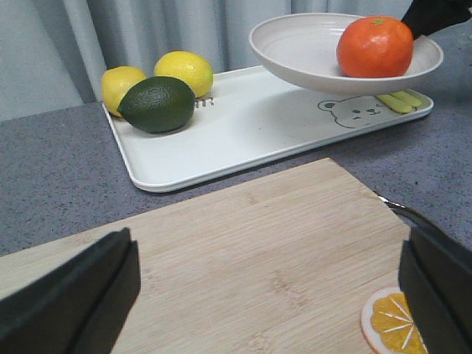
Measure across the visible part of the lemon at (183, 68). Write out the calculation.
Physical span: about 7.6 cm
Endpoints: (162, 57), (212, 84)
Span in the image = sqrt((212 - 162)^2 + (84 - 57)^2) = 57 px
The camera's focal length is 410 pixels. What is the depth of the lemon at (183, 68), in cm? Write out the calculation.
Distance = focal length * physical span / span in the image = 410 * 7.6 / 57 = 54.7 cm
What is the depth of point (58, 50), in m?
0.558
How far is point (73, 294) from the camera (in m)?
0.076
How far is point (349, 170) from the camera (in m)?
0.415
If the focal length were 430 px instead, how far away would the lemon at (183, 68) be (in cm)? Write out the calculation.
Distance = focal length * physical span / span in the image = 430 * 7.6 / 57 = 57.3 cm
